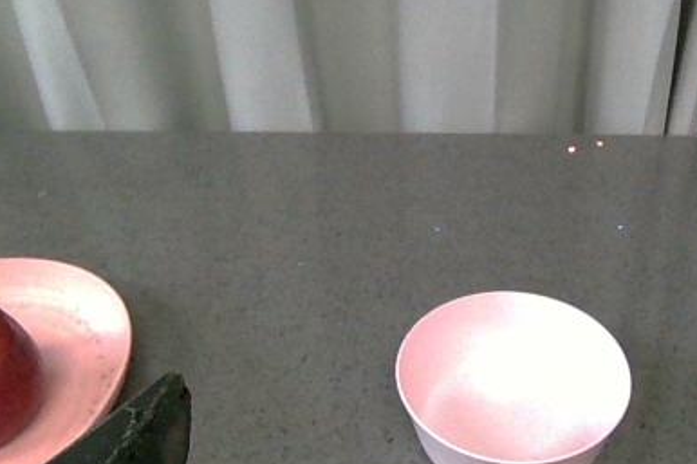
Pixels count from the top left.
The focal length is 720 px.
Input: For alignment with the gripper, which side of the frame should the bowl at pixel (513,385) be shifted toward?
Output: left
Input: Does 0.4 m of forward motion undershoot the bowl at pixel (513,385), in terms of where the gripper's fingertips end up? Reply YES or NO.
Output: NO
